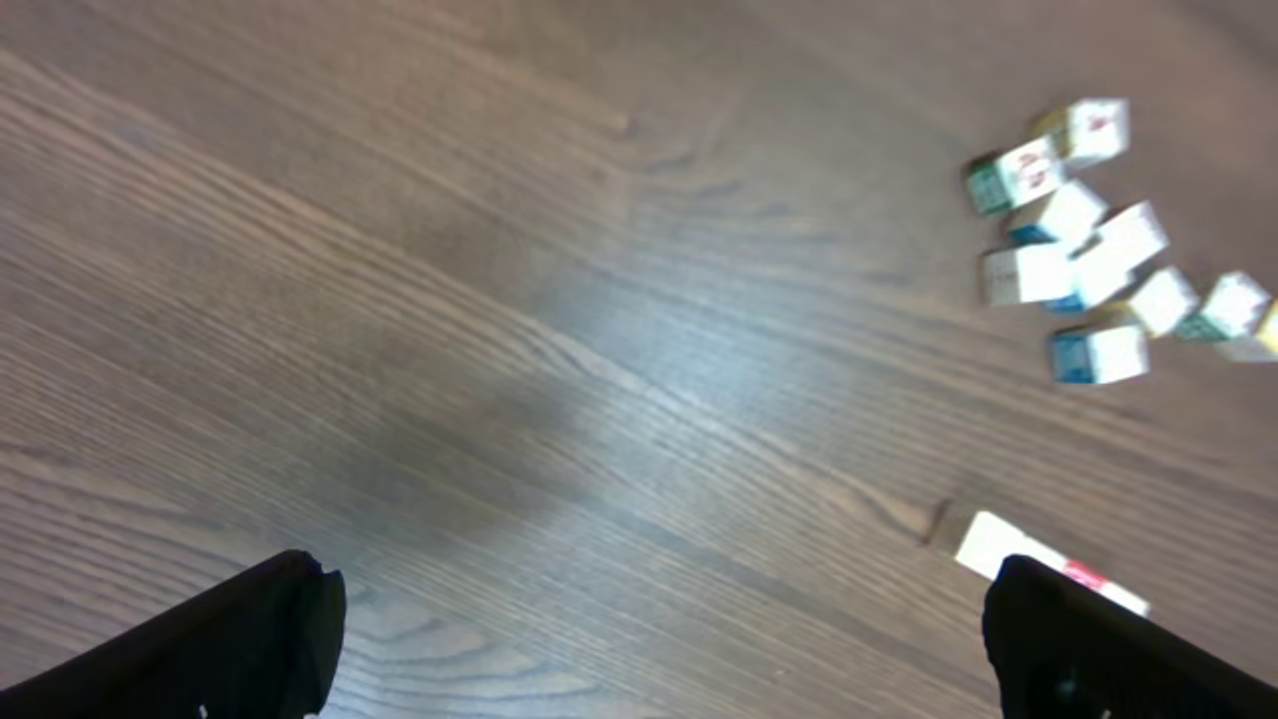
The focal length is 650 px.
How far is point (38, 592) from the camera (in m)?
0.304
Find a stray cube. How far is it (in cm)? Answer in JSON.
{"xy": [1019, 176], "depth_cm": 35.8}
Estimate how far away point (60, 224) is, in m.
0.305
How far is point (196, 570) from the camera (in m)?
0.315
